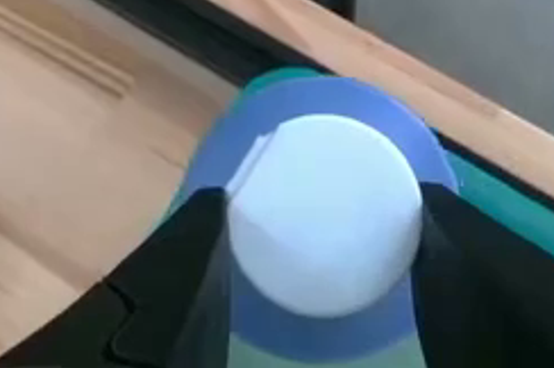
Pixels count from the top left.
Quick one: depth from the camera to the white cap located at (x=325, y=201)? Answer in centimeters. The depth is 9.7 centimeters.
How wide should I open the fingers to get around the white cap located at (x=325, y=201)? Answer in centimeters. It's about 2.6 centimeters across.
